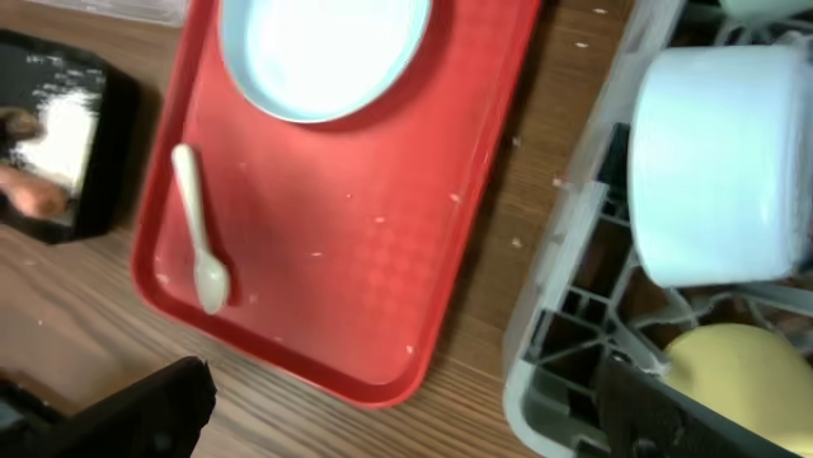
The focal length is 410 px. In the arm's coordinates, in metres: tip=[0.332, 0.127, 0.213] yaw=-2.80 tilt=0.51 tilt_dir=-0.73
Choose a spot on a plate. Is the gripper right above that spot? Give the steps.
Plate: pixel (318, 52)
Where the gripper would land: (480, 280)
Offset right in the image ≈ -0.132 m
Offset up in the image ≈ 0.184 m
Image right, in the arm's axes = (cos(yaw), sin(yaw)) = (cos(-2.80), sin(-2.80)) = (-0.942, -0.335)
Image up, in the arm's axes = (-sin(yaw), cos(yaw)) = (0.335, -0.942)
Move = offset right * image right + offset up * image up = -0.132 * (-0.942, -0.335) + 0.184 * (0.335, -0.942) = (0.186, -0.129) m
Goal = tip + move = (0.332, 0.127) + (0.186, -0.129) = (0.518, -0.002) m
Distance to move = sqrt(0.186^2 + (-0.129)^2) = 0.226 m
Lined up (within 0.02 m)? 0.226 >= 0.02, so no
